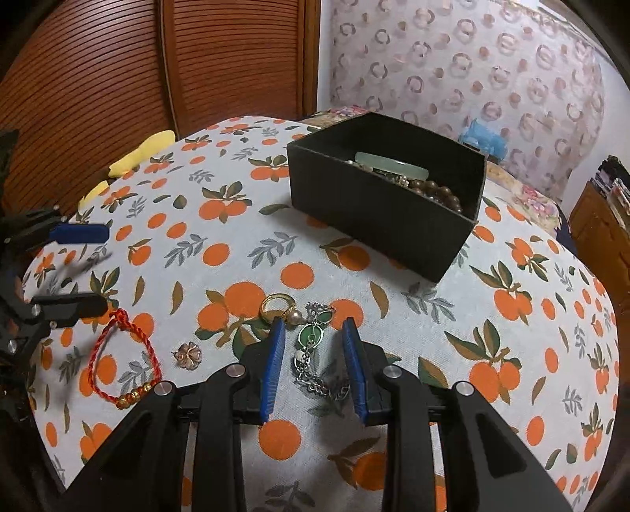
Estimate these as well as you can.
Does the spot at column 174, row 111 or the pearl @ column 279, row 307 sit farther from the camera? the spot at column 174, row 111
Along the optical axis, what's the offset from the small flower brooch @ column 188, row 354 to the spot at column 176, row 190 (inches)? about 4.1 in
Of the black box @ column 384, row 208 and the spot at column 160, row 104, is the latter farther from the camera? yes
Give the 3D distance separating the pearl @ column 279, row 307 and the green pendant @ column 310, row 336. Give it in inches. about 1.0 in
